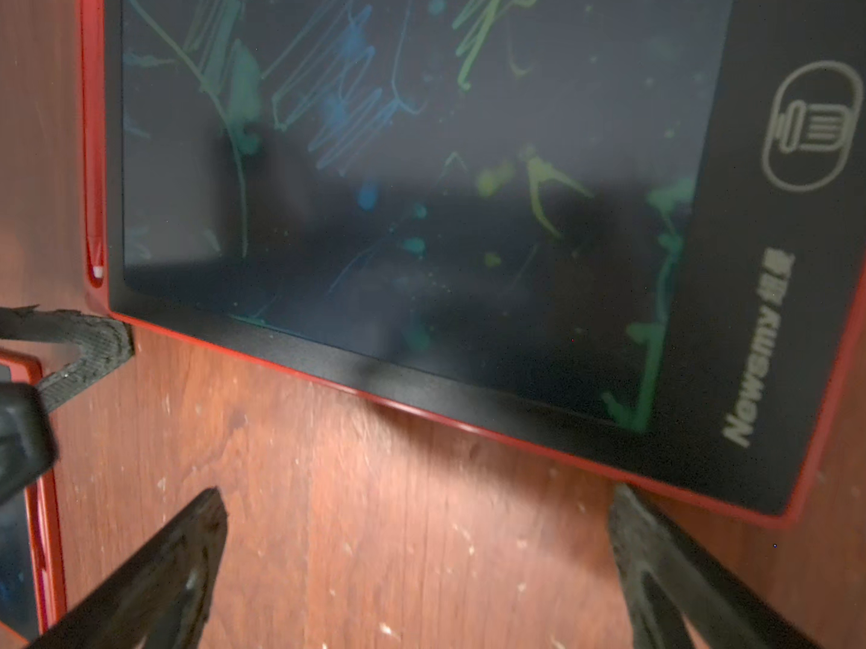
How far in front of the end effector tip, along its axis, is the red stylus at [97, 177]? 83 mm
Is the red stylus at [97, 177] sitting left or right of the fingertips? Left
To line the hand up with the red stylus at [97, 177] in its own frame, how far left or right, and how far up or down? 119 mm to the left, then 55 mm up
